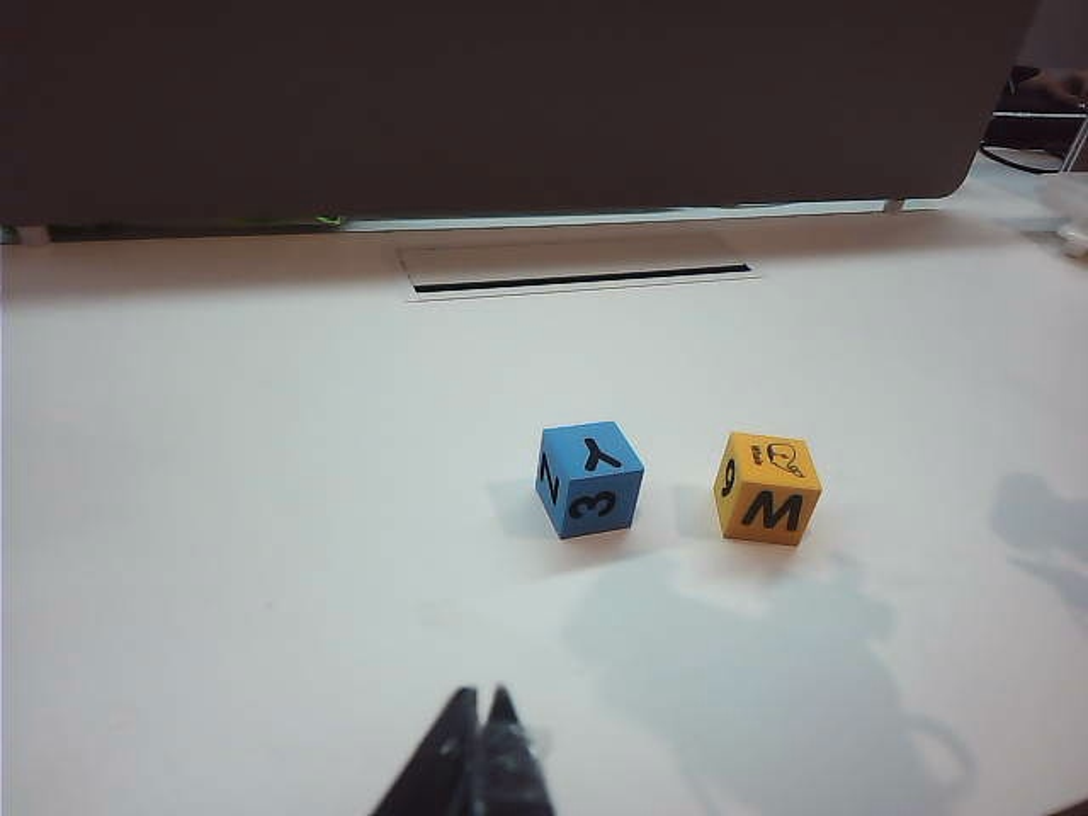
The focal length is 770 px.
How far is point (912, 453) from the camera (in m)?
0.604
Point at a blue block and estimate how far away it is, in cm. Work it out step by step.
Position in the image: (590, 481)
Opposite edges: (583, 423), (595, 532)
Apparent size = √((595 − 583)² + (532 − 423)²) = 110 px
Physical size ≈ 6.9 cm
Depth = focal length × physical size / apparent size = 770 × 6.9 / 110 = 48.3 cm
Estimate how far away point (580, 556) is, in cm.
47.2
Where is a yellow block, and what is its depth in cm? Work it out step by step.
Position in the image: (765, 487)
Opposite edges: (760, 543), (774, 437)
Apparent size = √((774 − 760)² + (543 − 437)²) = 107 px
Physical size ≈ 7.0 cm
Depth = focal length × physical size / apparent size = 770 × 7.0 / 107 = 50.4 cm
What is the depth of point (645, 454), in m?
0.561
